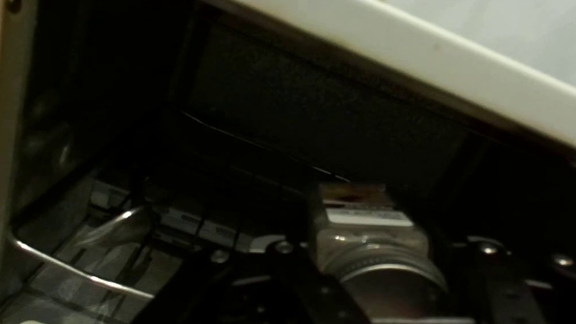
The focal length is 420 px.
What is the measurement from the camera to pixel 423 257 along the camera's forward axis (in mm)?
139

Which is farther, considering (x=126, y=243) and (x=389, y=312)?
(x=126, y=243)

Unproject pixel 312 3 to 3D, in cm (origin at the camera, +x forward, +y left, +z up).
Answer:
(11.5, -0.7, 4.3)

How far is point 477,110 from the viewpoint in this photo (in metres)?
0.13

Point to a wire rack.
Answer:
(85, 274)

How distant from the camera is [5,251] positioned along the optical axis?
171 mm

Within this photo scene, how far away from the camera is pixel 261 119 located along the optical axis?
37.2 cm

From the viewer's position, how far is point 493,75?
122 millimetres

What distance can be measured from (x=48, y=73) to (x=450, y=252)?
157mm

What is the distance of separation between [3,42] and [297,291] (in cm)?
11.4

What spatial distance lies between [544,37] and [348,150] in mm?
1280

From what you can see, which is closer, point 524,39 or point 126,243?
point 126,243

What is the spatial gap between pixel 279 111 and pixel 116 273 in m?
0.19

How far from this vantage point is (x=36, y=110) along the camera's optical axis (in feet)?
0.52

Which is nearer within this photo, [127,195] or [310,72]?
[127,195]

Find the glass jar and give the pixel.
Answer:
[371, 240]

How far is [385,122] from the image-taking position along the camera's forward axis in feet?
1.20

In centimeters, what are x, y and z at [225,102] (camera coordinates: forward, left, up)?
(36.6, 5.4, 5.1)

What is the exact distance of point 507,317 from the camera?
87 millimetres
